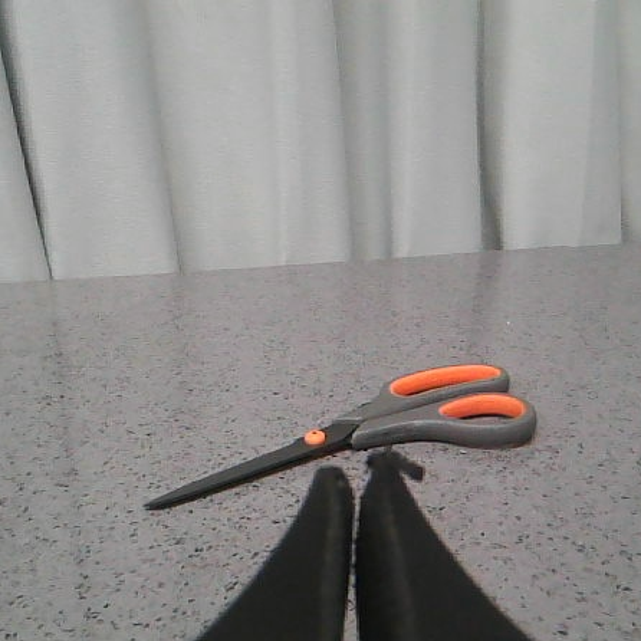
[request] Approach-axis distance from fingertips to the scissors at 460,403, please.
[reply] 222 mm.
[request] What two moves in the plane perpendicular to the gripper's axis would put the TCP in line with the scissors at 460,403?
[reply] 56 mm right / 95 mm down.
